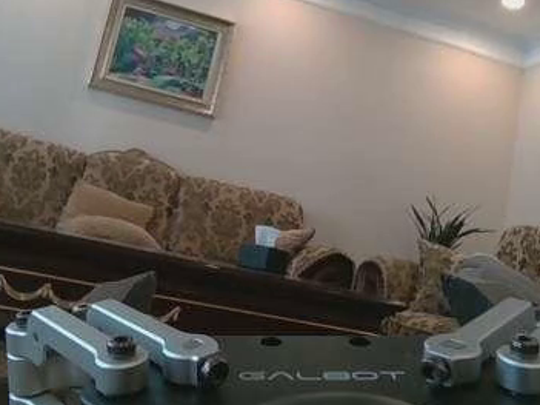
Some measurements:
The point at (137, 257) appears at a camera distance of 155.7 centimeters.
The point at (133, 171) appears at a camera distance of 344.2 centimeters.
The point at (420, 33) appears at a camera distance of 428.4 centimeters.
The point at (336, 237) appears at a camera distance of 399.1 centimeters.
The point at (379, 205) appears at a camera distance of 410.9 centimeters.
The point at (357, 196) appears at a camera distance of 407.2 centimeters.
